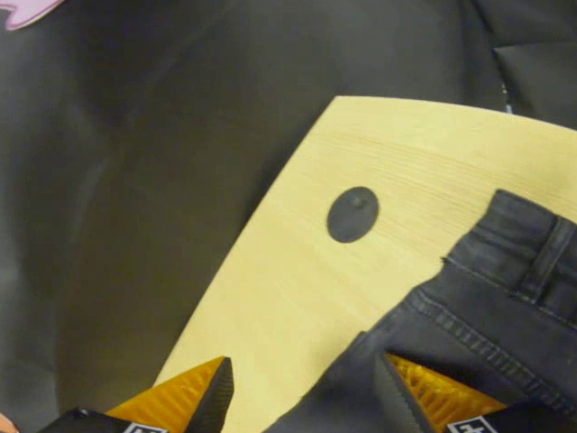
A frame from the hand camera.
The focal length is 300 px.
Q: What distance separates pixel column 206, row 146 from the camera? Reply in plain English.
A: 324 millimetres.
Q: Estimate how far from the lens pixel column 136, row 89 is. Reply in plain English.
A: Close to 247 millimetres.
Q: Would pixel column 115, row 382 be more than 650 millimetres from the camera in this shot? (yes/no)
A: No.
Q: Distance of pixel column 535, row 179 from the lens? Reply in plain English.
A: Estimated at 146 millimetres.
